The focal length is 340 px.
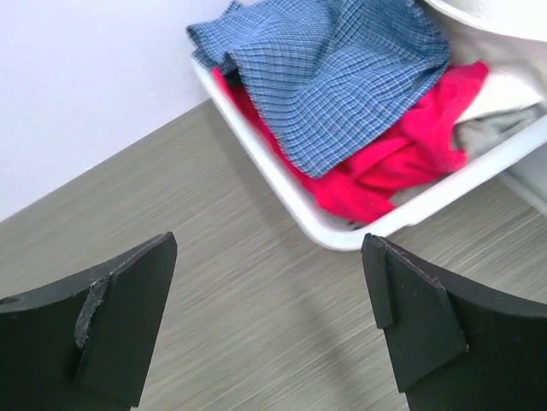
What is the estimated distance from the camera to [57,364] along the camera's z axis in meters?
0.072

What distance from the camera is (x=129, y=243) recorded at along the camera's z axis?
426 millimetres

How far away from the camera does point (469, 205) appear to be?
330 mm

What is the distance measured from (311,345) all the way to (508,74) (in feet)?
0.897

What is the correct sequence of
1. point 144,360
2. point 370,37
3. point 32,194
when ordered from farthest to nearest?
point 32,194 > point 370,37 > point 144,360

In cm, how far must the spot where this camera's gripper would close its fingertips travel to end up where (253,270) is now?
21.7

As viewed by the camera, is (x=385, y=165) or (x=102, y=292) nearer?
(x=102, y=292)

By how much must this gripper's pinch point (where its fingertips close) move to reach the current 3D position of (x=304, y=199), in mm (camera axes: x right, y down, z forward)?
(27, -22, 119)

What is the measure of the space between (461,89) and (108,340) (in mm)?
285

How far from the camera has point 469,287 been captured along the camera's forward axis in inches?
3.47

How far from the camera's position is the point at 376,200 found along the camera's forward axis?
29.0 centimetres

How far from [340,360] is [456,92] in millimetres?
242

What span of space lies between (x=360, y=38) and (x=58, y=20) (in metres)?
0.341

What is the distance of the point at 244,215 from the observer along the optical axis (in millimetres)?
399

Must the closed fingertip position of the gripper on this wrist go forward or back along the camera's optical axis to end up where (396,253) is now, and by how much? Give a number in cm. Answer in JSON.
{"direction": "back", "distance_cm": 3.0}

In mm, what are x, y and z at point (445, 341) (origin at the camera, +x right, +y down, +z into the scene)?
(42, 34, 82)

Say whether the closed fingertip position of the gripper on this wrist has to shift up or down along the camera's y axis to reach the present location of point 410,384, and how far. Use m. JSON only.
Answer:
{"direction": "down", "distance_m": 0.038}

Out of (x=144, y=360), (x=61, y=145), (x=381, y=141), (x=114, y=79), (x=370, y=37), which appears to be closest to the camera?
(x=144, y=360)

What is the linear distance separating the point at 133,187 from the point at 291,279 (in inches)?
10.83

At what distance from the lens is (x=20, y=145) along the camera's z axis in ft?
1.500

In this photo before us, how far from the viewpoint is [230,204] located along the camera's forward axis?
413 mm

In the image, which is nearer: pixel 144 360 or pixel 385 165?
pixel 144 360

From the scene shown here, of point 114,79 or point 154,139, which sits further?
point 154,139

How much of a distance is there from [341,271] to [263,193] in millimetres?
137

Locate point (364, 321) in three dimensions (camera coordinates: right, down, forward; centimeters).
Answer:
(8.2, 10.6, 30.3)

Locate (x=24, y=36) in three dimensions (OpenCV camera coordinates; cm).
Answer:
(-28.5, -19.2, 37.8)

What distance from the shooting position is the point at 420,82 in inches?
10.95
